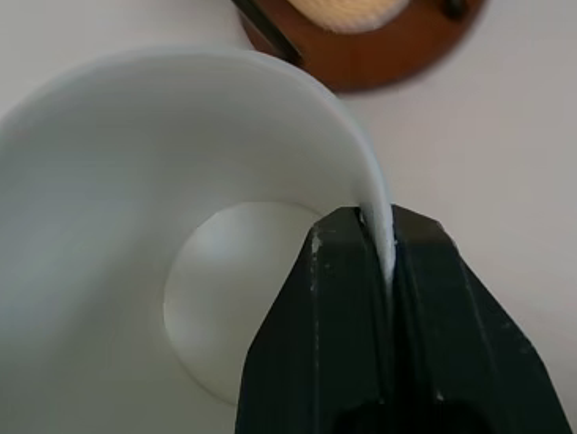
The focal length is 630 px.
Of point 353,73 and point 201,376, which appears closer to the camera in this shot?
point 201,376

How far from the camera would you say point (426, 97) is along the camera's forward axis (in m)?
0.230

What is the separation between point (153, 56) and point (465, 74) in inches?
6.48

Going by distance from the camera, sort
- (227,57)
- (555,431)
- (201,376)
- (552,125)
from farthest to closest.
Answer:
(552,125) → (201,376) → (227,57) → (555,431)

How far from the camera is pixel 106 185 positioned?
115 millimetres

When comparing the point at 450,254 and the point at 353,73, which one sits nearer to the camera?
the point at 450,254

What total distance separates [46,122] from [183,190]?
0.044 m

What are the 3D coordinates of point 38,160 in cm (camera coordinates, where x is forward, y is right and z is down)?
(9.8, -3.9, -0.9)

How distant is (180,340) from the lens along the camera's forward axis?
0.151 m

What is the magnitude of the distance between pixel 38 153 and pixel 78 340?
0.040 m

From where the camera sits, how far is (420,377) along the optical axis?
6.2cm

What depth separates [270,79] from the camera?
8.8cm

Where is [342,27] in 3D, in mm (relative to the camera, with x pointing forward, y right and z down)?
(229, 20, -71)

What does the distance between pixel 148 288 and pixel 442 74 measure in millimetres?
140

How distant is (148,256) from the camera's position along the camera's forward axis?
0.142 metres

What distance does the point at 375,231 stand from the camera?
7.9 centimetres

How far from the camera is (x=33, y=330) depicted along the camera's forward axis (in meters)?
0.109

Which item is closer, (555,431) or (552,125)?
(555,431)

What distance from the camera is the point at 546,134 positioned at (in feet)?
0.707

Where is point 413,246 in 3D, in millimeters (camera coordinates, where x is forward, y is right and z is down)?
(75, 15, 4)

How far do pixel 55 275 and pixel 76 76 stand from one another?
41 mm

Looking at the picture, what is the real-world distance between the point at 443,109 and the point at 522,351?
0.174 metres

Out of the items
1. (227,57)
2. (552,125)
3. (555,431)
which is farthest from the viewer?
(552,125)
